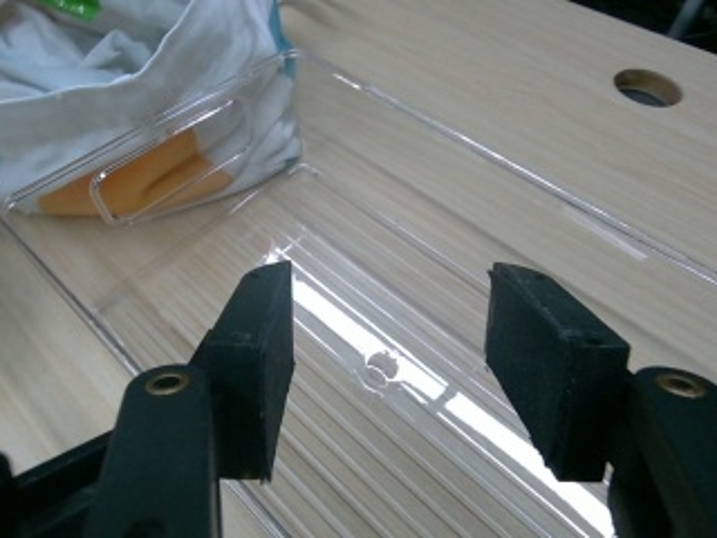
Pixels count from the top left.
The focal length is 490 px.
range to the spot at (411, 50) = 39 cm.
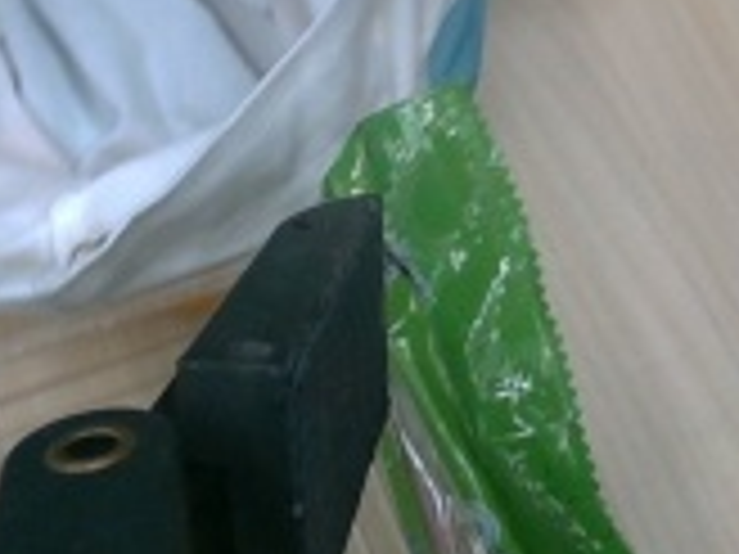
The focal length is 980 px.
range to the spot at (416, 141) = 17 cm.
